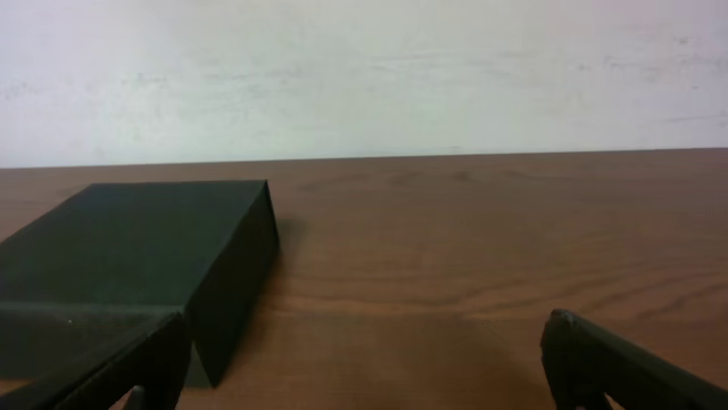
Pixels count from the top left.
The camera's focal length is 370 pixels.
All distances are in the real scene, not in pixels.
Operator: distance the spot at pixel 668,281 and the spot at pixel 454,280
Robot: approx. 7.6 inches
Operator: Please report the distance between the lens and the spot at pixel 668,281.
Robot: approx. 13.2 inches
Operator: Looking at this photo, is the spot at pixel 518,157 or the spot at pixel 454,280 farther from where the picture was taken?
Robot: the spot at pixel 518,157
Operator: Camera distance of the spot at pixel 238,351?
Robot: approx. 11.7 inches
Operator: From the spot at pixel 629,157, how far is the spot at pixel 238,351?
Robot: approx. 24.0 inches
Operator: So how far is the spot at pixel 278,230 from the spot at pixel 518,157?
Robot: approx. 15.4 inches
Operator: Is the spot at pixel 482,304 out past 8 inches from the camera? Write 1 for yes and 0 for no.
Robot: 1
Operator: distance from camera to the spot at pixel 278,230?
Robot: approx. 17.5 inches
